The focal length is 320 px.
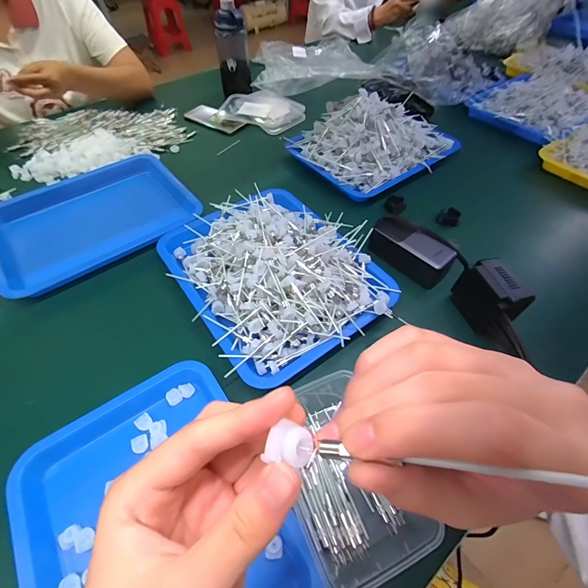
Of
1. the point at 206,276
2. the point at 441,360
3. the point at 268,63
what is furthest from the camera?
the point at 268,63

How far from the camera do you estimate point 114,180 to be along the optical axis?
2.304 feet

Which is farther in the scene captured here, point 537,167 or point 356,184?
point 537,167

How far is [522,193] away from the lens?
801mm

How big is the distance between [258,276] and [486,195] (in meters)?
0.807

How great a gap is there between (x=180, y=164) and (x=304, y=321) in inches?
21.59

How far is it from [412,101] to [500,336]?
0.745 metres

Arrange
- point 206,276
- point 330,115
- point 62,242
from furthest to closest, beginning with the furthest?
point 330,115, point 62,242, point 206,276

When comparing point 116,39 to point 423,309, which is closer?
point 423,309

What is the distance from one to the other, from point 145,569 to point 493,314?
451 mm

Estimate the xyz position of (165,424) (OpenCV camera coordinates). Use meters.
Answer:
(-0.153, 0.156, 0.380)

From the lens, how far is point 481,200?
36.42 inches

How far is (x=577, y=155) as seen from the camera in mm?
688

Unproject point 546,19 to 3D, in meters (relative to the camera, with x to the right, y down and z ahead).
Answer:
(0.822, -0.894, 1.039)

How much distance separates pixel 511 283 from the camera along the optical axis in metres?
0.415

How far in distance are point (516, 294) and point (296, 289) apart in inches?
11.12

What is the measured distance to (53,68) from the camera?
2.188ft

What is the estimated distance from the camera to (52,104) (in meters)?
0.867

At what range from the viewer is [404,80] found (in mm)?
904

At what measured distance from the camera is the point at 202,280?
48.0 cm

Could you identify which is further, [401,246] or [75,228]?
[75,228]

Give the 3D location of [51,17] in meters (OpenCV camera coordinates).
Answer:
(-0.599, -0.683, 0.785)

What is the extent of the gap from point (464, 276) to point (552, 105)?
2.210 ft
